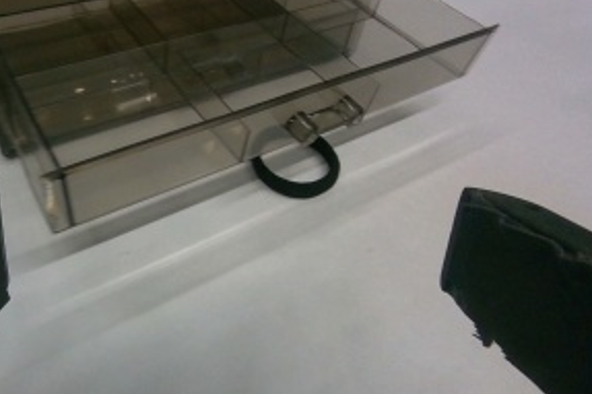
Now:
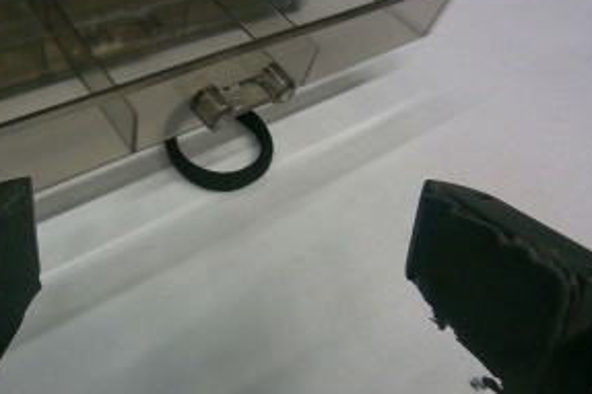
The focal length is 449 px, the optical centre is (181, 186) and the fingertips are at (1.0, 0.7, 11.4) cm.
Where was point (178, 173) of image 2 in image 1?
[264, 184]
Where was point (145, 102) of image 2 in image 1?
[253, 123]
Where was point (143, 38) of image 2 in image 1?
[227, 78]
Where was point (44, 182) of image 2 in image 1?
[169, 185]
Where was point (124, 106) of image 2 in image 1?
[240, 126]
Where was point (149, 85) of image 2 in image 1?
[255, 112]
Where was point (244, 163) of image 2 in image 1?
[317, 177]
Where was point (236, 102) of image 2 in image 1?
[319, 124]
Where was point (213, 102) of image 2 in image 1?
[303, 123]
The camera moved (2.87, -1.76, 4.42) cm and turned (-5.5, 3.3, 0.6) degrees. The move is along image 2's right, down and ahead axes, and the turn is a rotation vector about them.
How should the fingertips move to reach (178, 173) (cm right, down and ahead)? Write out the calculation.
Same point in image 1: (264, 184)
Lens distortion: small
Corrected for the turn = (264, 184) rotated by (5.5, -3.3, -0.6) degrees = (238, 140)
Parallax in x = 238 - 178 = 60 px
Pixels from centre = 238 - 181 = 57 px
Depth = (focal length × move right - pixels from centre × move ahead) / parallax = (449 × 2.87 - 57 × 4.42) / 60 = (1288.63 - 251.94) / 60 = 1036.69 / 60 = 17.3 cm
Right of the camera = (x - centre x) × depth / focal length = (178 - 181) × 17.3 / 449 = -0.1 cm
Down from the camera = (y - centre y) × depth / focal length = (173 - 186) × 17.3 / 449 = -0.5 cm
Offset = (right, down, depth) - fingertips = (-0.1, -0.5, 17.3) - (1.0, 0.7, 11.4) = (-1.1, -1.2, 5.9) cm
If I closed now, would that point be between the fingertips? no
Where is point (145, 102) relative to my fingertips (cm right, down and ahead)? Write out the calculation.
Same point in image 1: (253, 123)
Lens distortion: small
Corrected for the turn = (253, 123) rotated by (5.5, -3.3, -0.6) degrees = (227, 78)
Parallax in x = 227 - 145 = 82 px
Pixels from centre = 227 - 181 = 46 px
Depth = (focal length × move right - pixels from centre × move ahead) / parallax = (449 × 2.87 - 46 × 4.42) / 82 = (1288.63 - 203.32) / 82 = 1085.31 / 82 = 13.2 cm
Right of the camera = (x - centre x) × depth / focal length = (145 - 181) × 13.2 / 449 = -1.1 cm
Down from the camera = (y - centre y) × depth / focal length = (102 - 186) × 13.2 / 449 = -2.5 cm
Offset = (right, down, depth) - fingertips = (-1.1, -2.5, 13.2) - (1.0, 0.7, 11.4) = (-2.1, -3.2, 1.8) cm
If I closed now, would that point be between the fingertips? no
